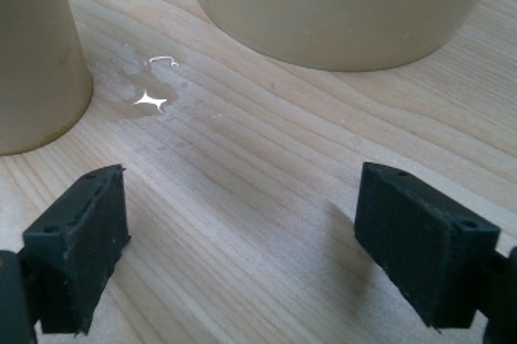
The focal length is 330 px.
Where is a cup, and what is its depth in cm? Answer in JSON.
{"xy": [329, 23], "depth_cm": 12.0}
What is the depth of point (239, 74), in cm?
13.7
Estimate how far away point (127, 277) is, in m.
0.096
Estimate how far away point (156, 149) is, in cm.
11.9
